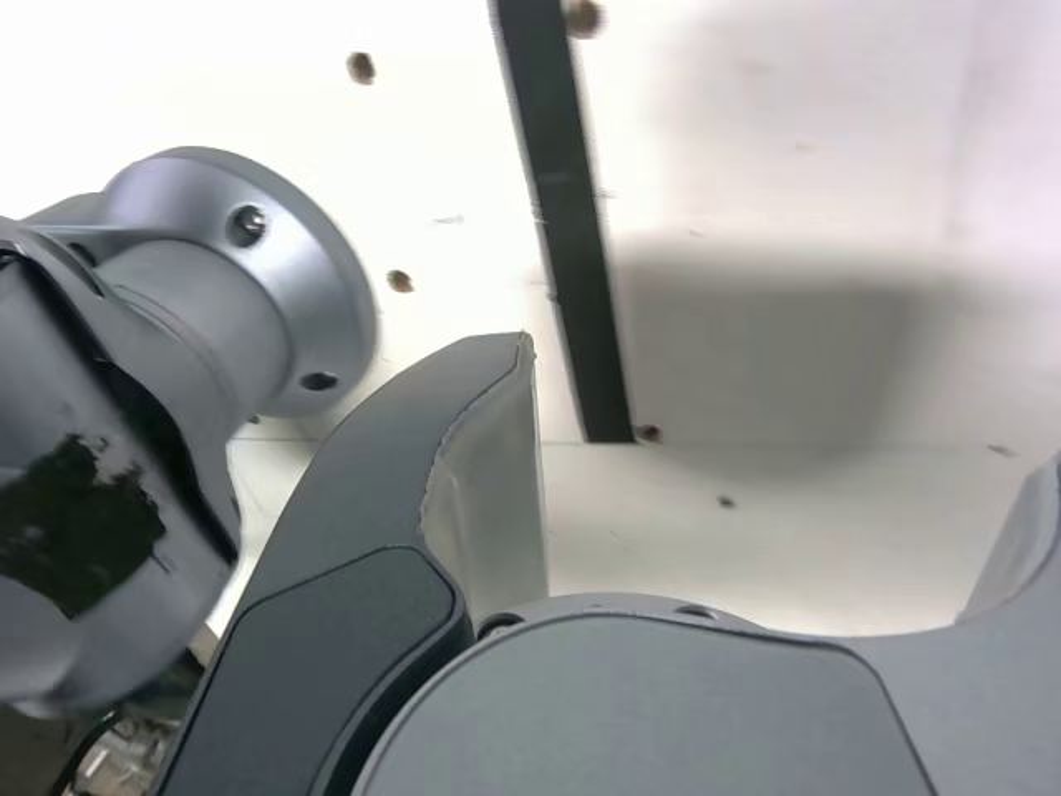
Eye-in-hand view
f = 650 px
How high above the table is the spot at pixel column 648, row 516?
Approx. 0 millimeters
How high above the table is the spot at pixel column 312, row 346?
Approx. 18 millimeters
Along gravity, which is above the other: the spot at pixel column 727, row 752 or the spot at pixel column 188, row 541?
The spot at pixel column 727, row 752
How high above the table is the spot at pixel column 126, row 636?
Approx. 116 millimeters
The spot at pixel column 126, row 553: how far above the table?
Approx. 105 millimeters
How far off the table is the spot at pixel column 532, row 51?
Approx. 0 millimeters
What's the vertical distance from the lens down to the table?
Approx. 182 millimeters
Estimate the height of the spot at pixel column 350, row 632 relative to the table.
Approx. 150 millimeters
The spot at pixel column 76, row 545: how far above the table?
Approx. 112 millimeters
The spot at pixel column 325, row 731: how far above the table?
Approx. 160 millimeters
